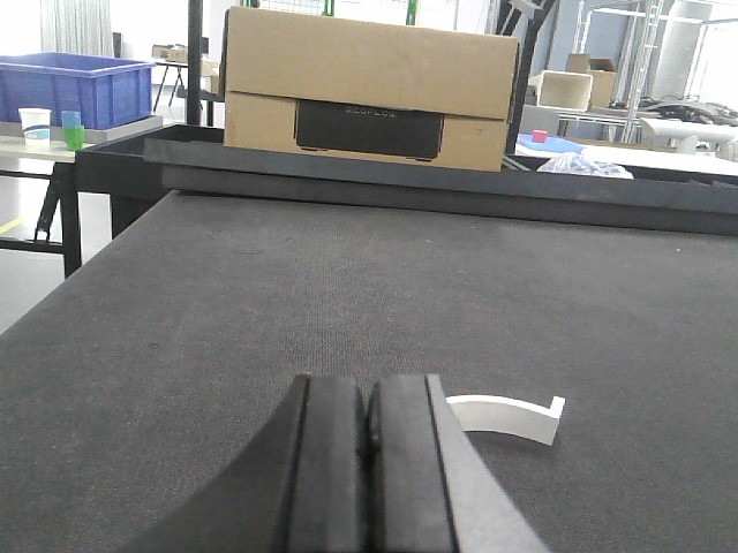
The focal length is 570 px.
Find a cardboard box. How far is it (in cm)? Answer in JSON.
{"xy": [369, 99], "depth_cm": 91.1}
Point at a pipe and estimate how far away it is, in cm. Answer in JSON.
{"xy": [509, 411], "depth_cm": 37.8}
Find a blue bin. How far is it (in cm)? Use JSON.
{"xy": [74, 89], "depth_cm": 138.3}
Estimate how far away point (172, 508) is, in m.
0.309
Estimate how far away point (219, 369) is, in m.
0.431
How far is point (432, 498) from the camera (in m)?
0.077
